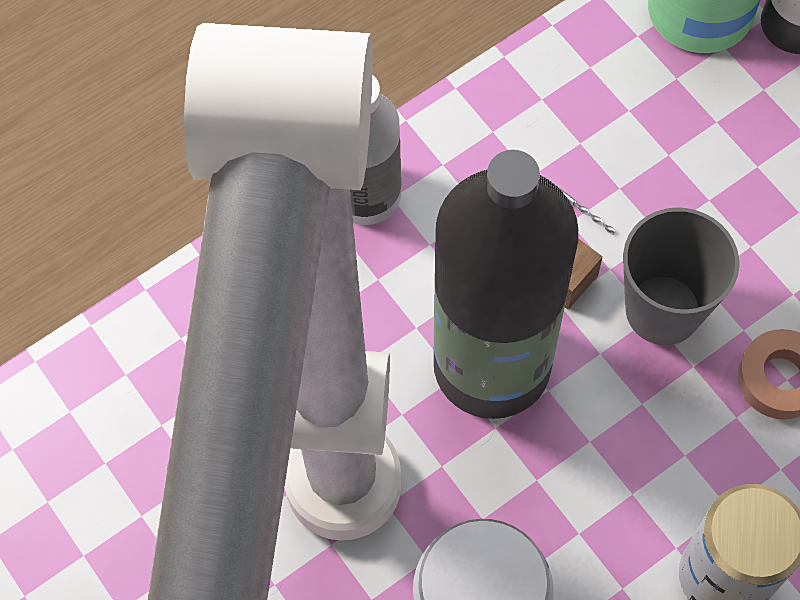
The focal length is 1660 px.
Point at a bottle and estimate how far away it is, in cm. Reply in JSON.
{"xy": [501, 285], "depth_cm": 99.6}
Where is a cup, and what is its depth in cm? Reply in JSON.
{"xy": [676, 273], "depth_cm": 124.5}
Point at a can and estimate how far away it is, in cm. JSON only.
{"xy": [742, 546], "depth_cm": 105.3}
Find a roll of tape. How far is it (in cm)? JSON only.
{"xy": [756, 377], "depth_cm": 120.5}
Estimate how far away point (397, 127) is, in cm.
118.0
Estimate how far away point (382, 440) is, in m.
1.012
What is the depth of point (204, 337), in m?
0.658
